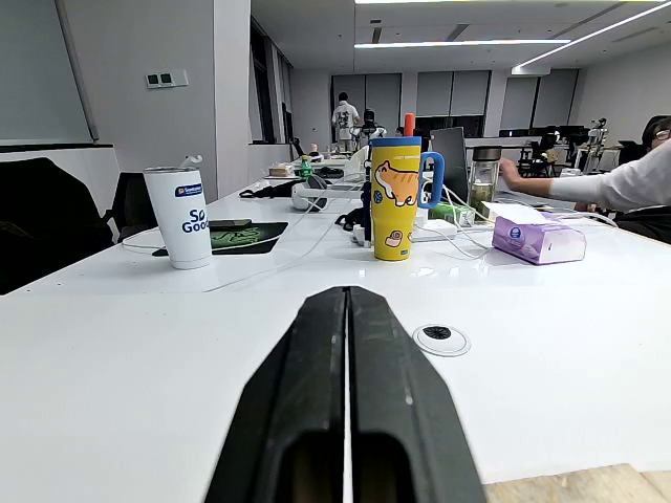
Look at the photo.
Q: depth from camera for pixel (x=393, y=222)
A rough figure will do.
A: Roughly 55 centimetres.
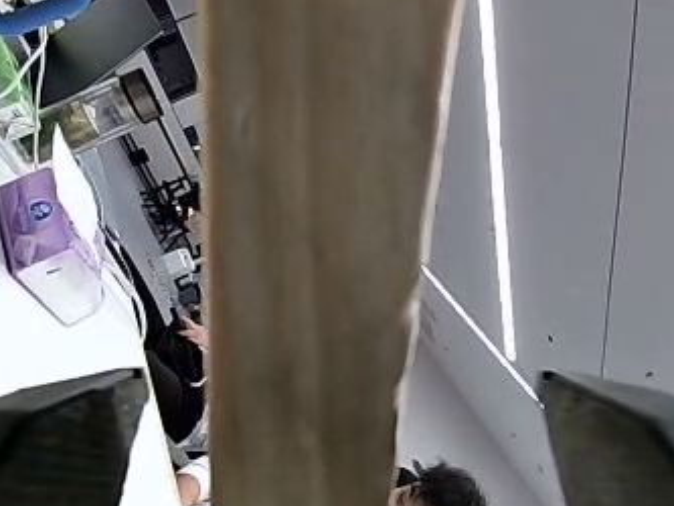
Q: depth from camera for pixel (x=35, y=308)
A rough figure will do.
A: Roughly 58 centimetres.
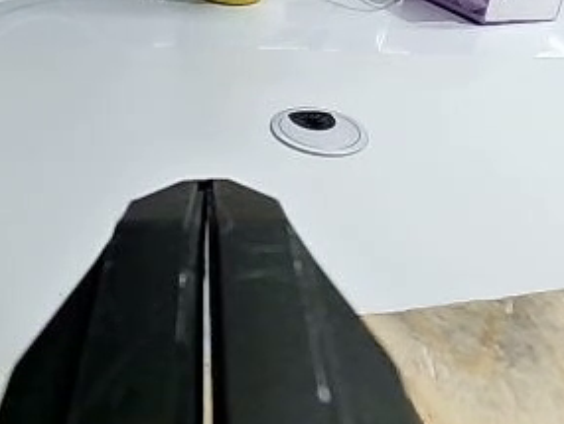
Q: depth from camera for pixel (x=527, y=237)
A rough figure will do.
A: Roughly 31 centimetres.
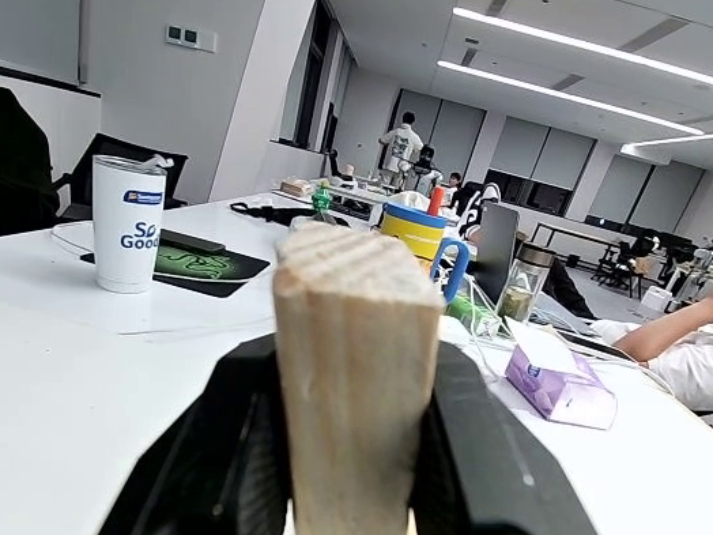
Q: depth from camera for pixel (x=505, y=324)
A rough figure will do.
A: Roughly 80 centimetres.
